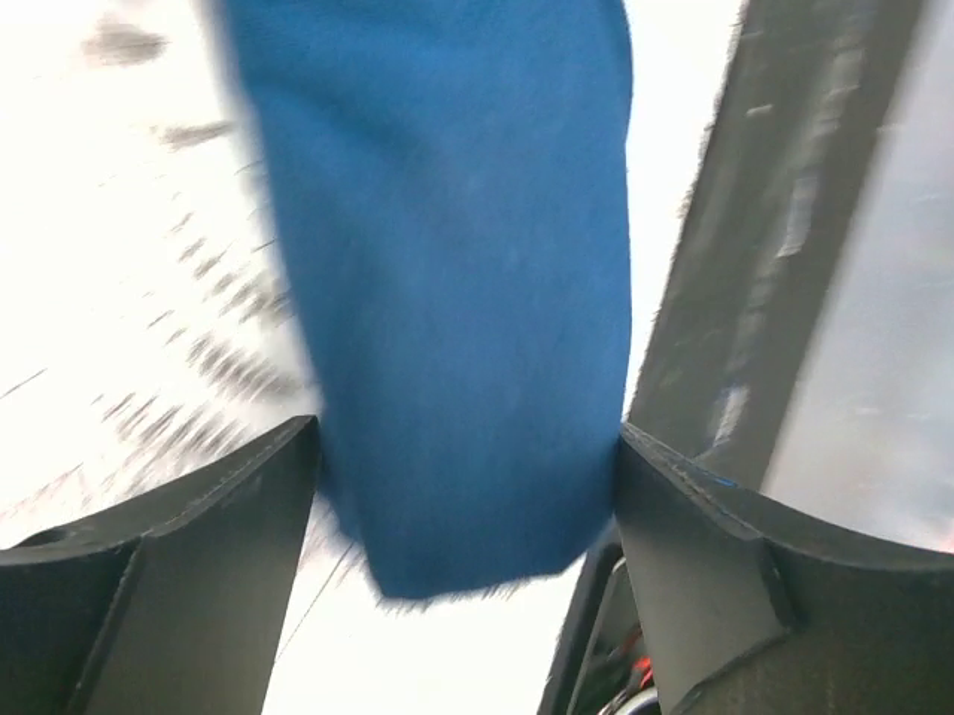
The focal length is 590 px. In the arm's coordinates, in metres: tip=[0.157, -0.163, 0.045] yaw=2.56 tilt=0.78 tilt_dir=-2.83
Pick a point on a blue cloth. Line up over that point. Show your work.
Blue cloth: pixel (444, 134)
Where the gripper would land: (459, 433)
Error right in the image ≈ -0.013 m
Error up in the image ≈ 0.069 m
Image right, in the arm's axes = (cos(yaw), sin(yaw)) = (cos(2.56), sin(2.56)) = (-0.836, 0.549)
Image up, in the arm's axes = (-sin(yaw), cos(yaw)) = (-0.549, -0.836)
Move = error right * image right + error up * image up = -0.013 * (-0.836, 0.549) + 0.069 * (-0.549, -0.836) = (-0.027, -0.065) m
Target = tip + move = (0.157, -0.163) + (-0.027, -0.065) = (0.130, -0.228) m
Length of the move = sqrt((-0.027)^2 + (-0.065)^2) = 0.070 m
Already lined up (within 0.02 m)? 0.070 >= 0.02, so no
